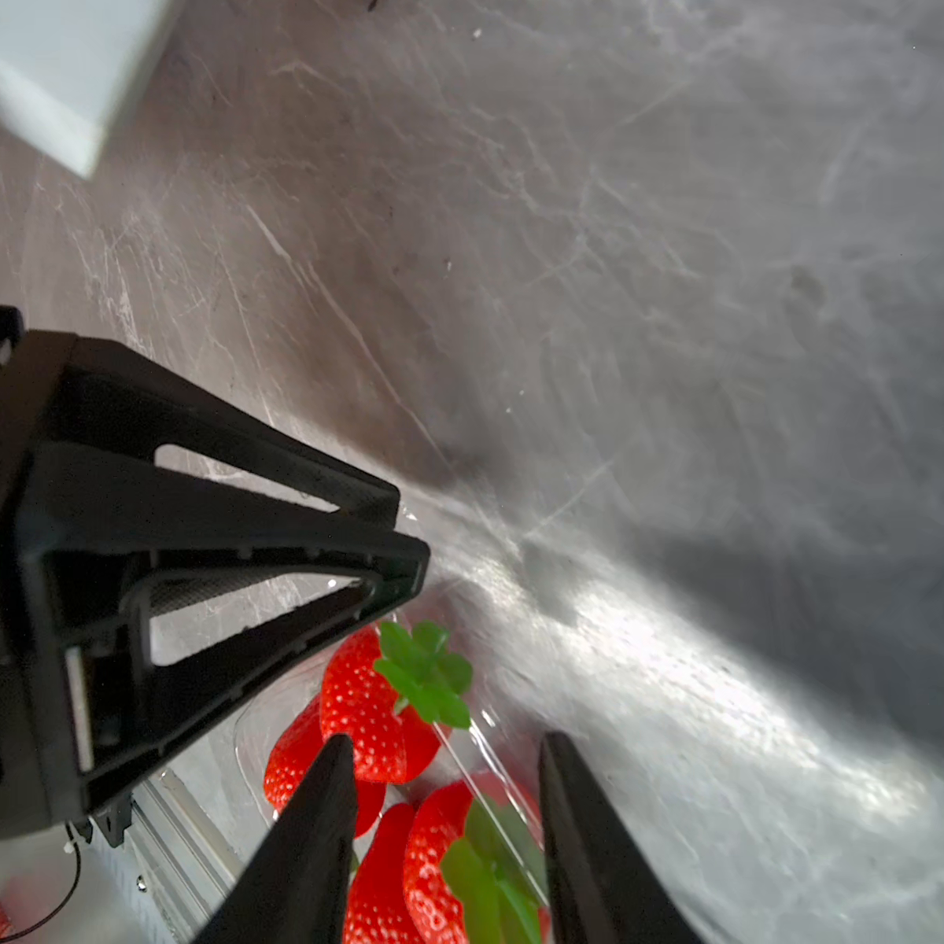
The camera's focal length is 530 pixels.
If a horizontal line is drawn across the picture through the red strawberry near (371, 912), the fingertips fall above it.
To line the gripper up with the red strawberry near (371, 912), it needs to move 2 centimetres to the left.
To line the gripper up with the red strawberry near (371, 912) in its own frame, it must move 8 centimetres down.
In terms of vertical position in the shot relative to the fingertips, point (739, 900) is further down.
